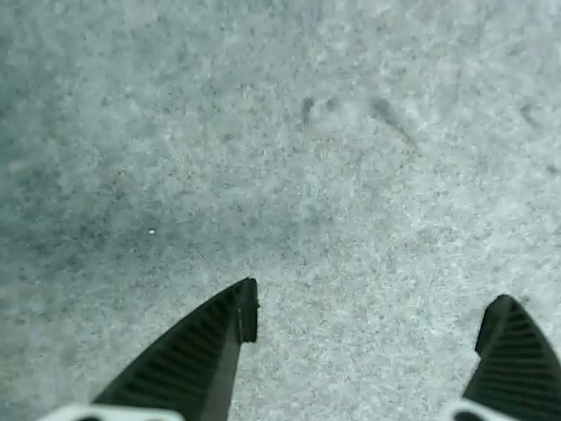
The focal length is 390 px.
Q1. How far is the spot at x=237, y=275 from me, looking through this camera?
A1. about 6.7 inches

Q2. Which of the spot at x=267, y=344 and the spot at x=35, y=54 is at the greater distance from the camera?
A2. the spot at x=267, y=344

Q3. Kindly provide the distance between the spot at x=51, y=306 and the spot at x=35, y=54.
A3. about 4.1 inches

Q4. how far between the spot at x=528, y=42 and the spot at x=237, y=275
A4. about 5.8 inches

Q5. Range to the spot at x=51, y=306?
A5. about 6.8 inches

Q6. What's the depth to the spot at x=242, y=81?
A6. about 5.9 inches

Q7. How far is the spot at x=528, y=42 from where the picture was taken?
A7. about 5.9 inches

